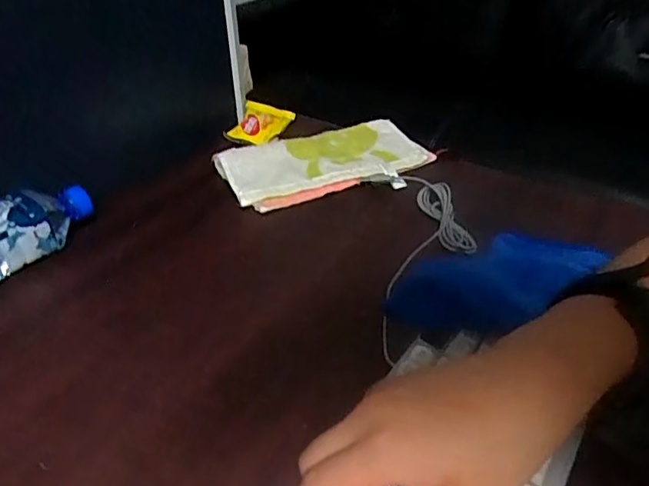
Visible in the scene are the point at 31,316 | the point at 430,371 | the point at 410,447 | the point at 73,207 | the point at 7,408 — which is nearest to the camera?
the point at 410,447

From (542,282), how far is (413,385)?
21.3 cm

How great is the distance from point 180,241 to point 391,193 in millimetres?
241

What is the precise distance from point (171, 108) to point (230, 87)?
0.388ft

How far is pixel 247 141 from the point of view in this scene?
683 millimetres

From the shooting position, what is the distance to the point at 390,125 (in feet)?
2.345

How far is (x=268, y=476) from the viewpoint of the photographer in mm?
348

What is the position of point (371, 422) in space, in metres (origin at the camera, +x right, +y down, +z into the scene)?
(0.021, 0.080, 0.241)

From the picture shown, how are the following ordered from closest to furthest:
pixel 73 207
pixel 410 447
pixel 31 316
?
pixel 410 447 → pixel 31 316 → pixel 73 207

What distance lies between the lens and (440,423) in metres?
0.235

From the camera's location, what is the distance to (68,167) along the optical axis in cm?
54.5

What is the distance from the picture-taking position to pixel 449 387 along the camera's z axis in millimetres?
248

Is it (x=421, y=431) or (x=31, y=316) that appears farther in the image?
(x=31, y=316)

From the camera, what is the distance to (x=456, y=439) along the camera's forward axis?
0.764 ft

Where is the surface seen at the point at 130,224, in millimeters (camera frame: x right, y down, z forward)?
(-197, -18, 551)

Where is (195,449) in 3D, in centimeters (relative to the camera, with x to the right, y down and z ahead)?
(-8.6, 13.8, 36.2)

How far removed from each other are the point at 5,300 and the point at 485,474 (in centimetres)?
43.9

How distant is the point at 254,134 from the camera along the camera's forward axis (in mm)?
697

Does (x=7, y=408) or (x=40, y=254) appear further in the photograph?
(x=40, y=254)

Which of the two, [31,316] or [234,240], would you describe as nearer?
[31,316]

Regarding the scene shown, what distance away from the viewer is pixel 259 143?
67.9 centimetres

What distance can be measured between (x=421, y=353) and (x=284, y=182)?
0.941ft

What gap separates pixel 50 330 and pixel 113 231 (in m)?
0.121
